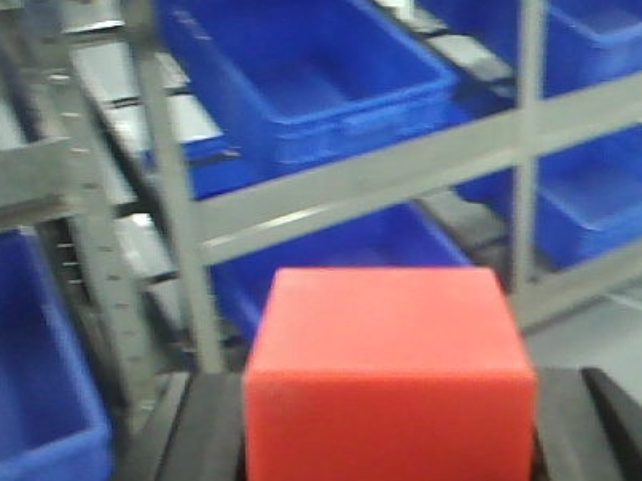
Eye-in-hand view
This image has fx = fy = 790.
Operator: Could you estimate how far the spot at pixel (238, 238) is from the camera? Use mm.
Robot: 1163 mm
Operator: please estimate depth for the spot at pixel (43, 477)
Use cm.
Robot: 102.1 cm
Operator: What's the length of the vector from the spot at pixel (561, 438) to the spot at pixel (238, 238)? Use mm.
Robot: 1072 mm
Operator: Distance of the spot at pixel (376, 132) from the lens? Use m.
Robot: 1.227 m
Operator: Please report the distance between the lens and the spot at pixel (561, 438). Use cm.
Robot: 10.2 cm
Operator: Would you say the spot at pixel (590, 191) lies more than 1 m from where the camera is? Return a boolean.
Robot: true
